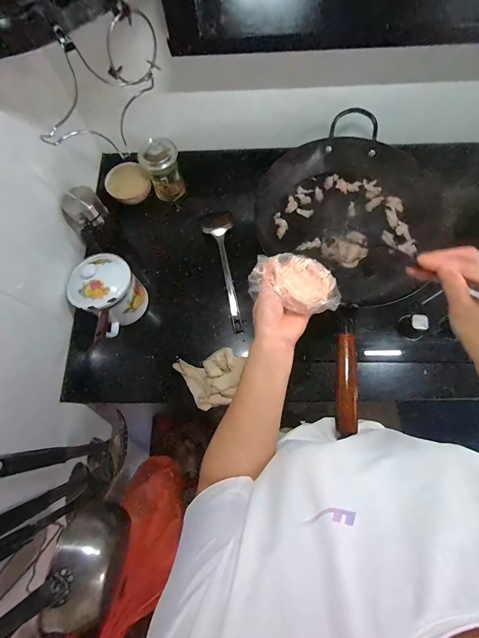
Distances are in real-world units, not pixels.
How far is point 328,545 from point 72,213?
2.020ft

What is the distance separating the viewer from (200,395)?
0.626 meters

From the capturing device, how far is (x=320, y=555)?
0.645ft

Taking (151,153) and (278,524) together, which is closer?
(278,524)

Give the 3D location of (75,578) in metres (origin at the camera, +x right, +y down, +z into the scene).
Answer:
(-0.202, 0.321, 0.371)

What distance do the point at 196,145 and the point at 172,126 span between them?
6.4 cm

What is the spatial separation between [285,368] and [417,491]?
177 mm

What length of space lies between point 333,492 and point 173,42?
2.051ft

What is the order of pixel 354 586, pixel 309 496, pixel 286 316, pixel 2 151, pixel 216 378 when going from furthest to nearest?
pixel 216 378 → pixel 2 151 → pixel 286 316 → pixel 309 496 → pixel 354 586

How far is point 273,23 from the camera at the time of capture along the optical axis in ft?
1.430

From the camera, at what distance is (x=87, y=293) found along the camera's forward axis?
54.9 cm

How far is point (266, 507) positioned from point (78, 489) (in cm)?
32.1

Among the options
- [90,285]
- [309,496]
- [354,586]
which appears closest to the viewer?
[354,586]

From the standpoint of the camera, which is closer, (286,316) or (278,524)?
(278,524)

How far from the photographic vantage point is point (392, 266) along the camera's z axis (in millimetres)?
594

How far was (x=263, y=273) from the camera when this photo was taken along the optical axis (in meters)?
0.407

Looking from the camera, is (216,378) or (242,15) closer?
(242,15)

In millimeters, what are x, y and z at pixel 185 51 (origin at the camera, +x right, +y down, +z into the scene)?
(-83, -415, 466)

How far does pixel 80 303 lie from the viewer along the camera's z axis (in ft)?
1.830

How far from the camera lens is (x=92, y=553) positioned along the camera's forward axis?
0.401 m

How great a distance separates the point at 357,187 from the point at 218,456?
58.2cm

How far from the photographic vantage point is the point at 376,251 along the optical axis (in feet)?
1.969

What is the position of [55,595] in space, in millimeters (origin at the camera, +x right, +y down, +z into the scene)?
(-214, 321, 349)
